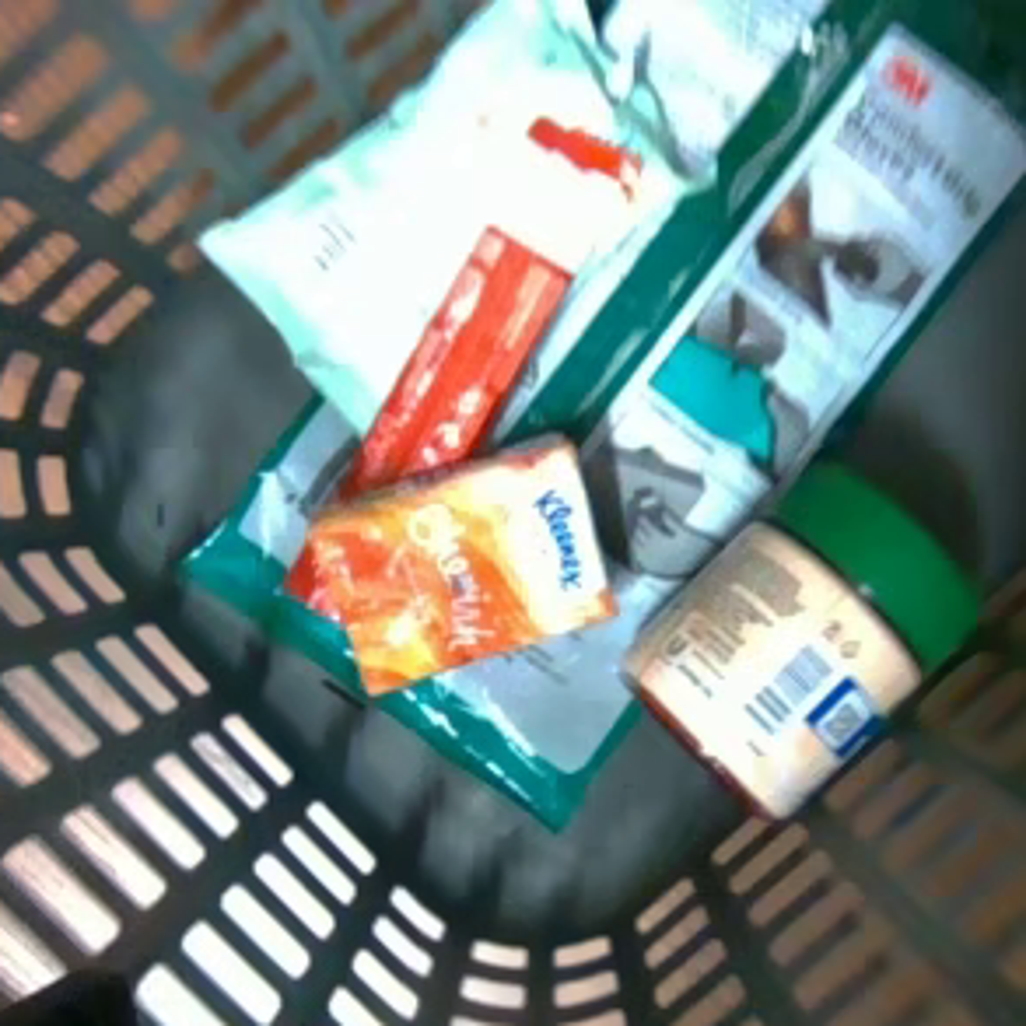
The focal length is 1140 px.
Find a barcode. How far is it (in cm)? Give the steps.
Pixel: (786, 695)
Opposite edges: (758, 723), (822, 658)
Size in pixels = √((822 - 758)² + (723 - 658)²) = 91 px
Real size ≈ 2.4 cm
Depth = focal length · real size / size in pixels = 1140 · 2.4 / 91 = 30.1 cm
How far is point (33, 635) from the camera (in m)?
0.27
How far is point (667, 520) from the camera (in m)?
0.34
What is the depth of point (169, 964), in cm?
22.9
